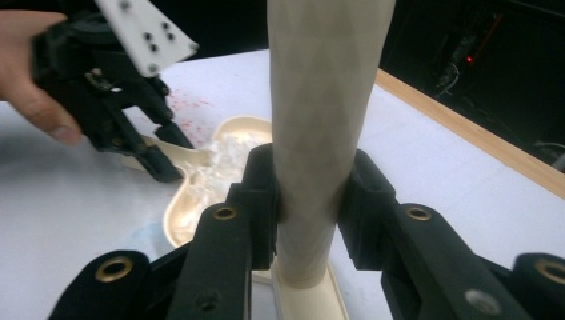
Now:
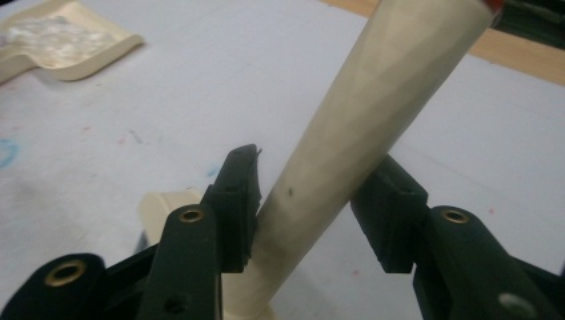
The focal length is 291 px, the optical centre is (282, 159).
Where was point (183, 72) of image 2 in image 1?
hidden
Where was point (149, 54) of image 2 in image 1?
hidden
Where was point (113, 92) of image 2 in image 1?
hidden
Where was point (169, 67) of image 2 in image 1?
hidden
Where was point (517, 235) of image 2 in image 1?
out of view
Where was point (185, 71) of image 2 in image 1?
hidden
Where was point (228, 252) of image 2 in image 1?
on the gripper
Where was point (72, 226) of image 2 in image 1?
out of view
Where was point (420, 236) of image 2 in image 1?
on the gripper
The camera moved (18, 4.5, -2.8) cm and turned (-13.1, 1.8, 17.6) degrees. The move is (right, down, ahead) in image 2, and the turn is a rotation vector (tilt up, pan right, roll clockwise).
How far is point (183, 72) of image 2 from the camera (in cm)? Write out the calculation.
In image 1: hidden, so can't triangulate
Depth by eye ≈ 31.1 cm
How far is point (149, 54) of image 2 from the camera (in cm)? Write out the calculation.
In image 1: hidden, so can't triangulate
Depth by eye ≈ 33.3 cm
